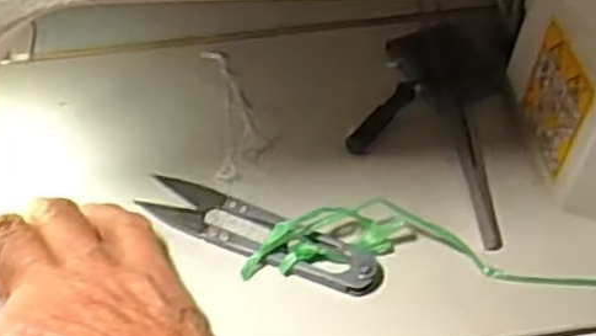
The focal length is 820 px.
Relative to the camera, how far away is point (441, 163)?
35.5 centimetres

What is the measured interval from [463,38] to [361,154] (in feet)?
0.28

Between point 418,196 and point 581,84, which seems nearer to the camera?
point 581,84

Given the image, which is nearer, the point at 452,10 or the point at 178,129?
the point at 178,129

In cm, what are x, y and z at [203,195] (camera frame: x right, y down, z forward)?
(-3.9, 1.1, 33.9)

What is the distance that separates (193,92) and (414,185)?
0.11 m

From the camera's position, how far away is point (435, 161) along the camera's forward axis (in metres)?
0.35

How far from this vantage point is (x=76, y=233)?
285 mm

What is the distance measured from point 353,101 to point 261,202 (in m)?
0.07

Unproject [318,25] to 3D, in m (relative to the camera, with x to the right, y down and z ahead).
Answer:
(0.010, -0.069, 0.400)

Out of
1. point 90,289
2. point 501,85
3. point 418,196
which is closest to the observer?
point 90,289

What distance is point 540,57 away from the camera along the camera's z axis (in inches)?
13.39

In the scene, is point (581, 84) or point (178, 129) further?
point (178, 129)

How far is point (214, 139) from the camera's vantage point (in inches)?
14.08

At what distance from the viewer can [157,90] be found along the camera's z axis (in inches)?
14.77

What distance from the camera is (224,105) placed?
1.217 ft

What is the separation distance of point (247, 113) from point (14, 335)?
0.16 m

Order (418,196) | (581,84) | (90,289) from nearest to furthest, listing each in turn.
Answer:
(90,289) → (581,84) → (418,196)

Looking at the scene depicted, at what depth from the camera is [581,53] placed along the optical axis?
0.31m

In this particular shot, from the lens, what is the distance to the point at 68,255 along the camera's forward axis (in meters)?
0.28

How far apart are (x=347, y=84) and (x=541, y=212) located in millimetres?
104

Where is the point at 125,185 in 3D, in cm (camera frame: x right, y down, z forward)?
(-7.1, 0.7, 33.9)

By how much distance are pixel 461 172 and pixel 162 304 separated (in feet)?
0.48
